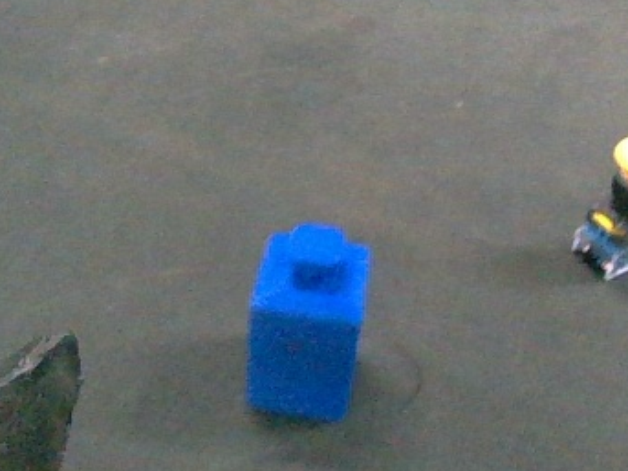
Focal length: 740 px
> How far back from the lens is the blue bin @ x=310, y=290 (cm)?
30.8
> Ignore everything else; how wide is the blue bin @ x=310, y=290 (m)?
0.045
